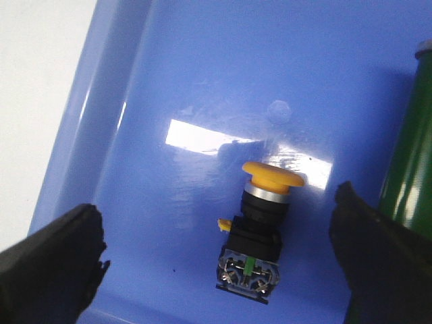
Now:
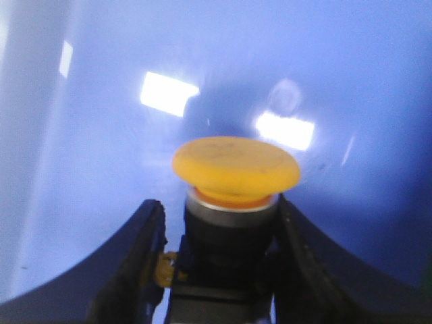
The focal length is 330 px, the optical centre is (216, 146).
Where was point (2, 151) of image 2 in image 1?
[81, 145]
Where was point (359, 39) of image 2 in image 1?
[326, 67]
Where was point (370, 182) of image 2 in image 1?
[341, 169]
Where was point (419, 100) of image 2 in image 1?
[373, 109]
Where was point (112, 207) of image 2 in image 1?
[151, 190]
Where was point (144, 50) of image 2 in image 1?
[177, 78]
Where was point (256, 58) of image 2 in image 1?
[254, 82]
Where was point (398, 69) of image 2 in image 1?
[355, 87]
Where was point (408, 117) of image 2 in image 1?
[365, 120]
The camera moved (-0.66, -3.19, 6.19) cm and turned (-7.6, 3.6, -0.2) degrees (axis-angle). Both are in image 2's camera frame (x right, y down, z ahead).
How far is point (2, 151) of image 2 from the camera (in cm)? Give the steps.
In image 1: (81, 145)
Lens distortion: small
Corrected for the turn = (81, 145) rotated by (7.6, -3.6, 0.2) degrees = (55, 100)
Shift in x = 55 - 2 = 53 px
Pixels from centre = 55 - 216 = -161 px
Depth = (focal length × move right - pixels from centre × move ahead) / shift = (330 × (-0.66) - (-161) × 6.19) / 53 = (-217.8 - (-996.59)) / 53 = 778.79 / 53 = 14.7 cm
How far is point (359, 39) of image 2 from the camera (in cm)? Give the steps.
In image 1: (326, 67)
Lens distortion: small
Corrected for the turn = (326, 67) rotated by (7.6, -3.6, 0.2) degrees = (308, 21)
Shift in x = 308 - 359 = -51 px
Pixels from centre = 308 - 216 = 92 px
Depth = (focal length × move right - pixels from centre × move ahead) / shift = (330 × (-0.66) - 92 × 6.19) / (-51) = (-217.8 - 569.48) / (-51) = -787.28 / (-51) = 15.4 cm
